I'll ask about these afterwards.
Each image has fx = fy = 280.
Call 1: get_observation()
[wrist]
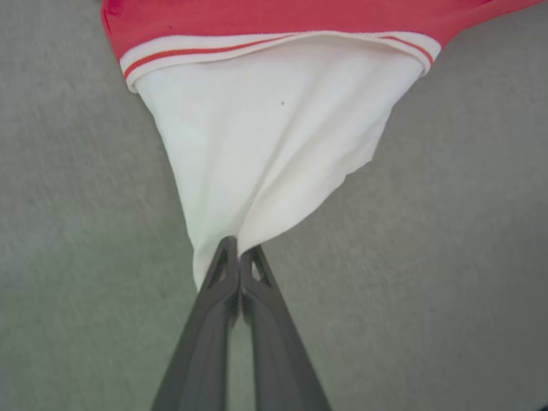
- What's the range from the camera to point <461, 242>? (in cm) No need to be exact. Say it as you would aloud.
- seventeen centimetres
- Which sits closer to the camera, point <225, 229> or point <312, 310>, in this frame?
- point <225, 229>
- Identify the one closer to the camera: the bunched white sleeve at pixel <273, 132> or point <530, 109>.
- the bunched white sleeve at pixel <273, 132>
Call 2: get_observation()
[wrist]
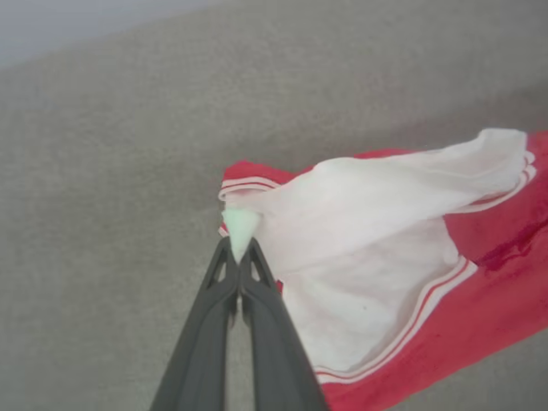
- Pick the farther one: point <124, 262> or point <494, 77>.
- point <494, 77>
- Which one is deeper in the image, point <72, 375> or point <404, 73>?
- point <404, 73>
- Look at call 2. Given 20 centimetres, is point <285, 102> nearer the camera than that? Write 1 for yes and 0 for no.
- 0
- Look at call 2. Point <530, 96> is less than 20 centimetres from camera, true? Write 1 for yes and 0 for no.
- 0
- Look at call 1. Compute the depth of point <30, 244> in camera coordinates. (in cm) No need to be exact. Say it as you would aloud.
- thirteen centimetres
